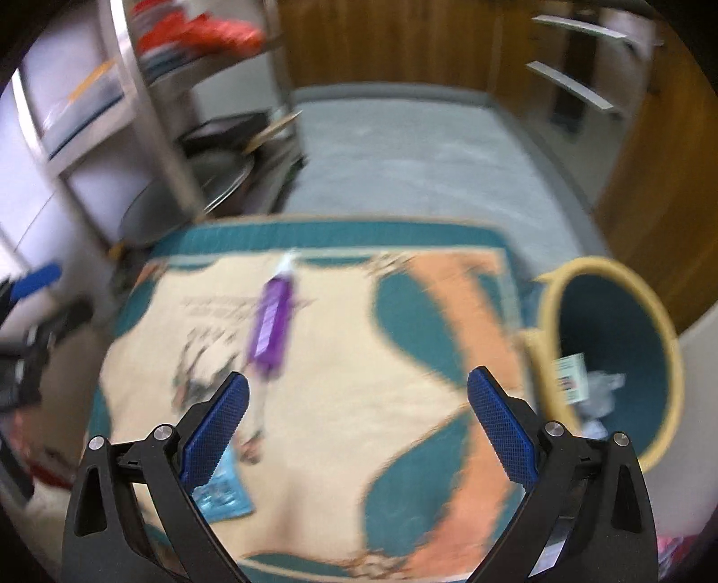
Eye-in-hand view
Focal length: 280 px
Q1. For this photo, is pixel (514, 494) or pixel (447, 97) closer to the camera?
A. pixel (514, 494)
B. pixel (447, 97)
A1. A

Q2. What distance separates pixel (438, 309) from the camera?
A. 0.26 m
B. 0.56 m
C. 0.38 m
A2. A

Q3. What is the distance between the camera and pixel (284, 425)?
A. 0.44 m
B. 0.30 m
C. 0.21 m
D. 0.63 m
A3. C

Q4. Can you tell how far pixel (336, 400) is from the camera?
A. 0.42 m
B. 0.22 m
A4. B

Q5. What's the length of the vector from pixel (514, 494) to pixel (438, 309)?
A. 0.19 m
B. 0.39 m
A5. A

Q6. Say the depth of pixel (453, 487).
A. 0.34 m
B. 0.24 m
C. 0.17 m
A6. C

Q7. how far away is pixel (549, 405) from the camera in this shot
A. 0.17 m
B. 0.04 m
C. 0.02 m
D. 0.08 m
A7. A

Q8. Measure the straight-line distance from pixel (336, 400) to pixel (447, 97).
A. 1.60 m
B. 3.16 m
C. 6.22 m
D. 12.26 m
A8. A

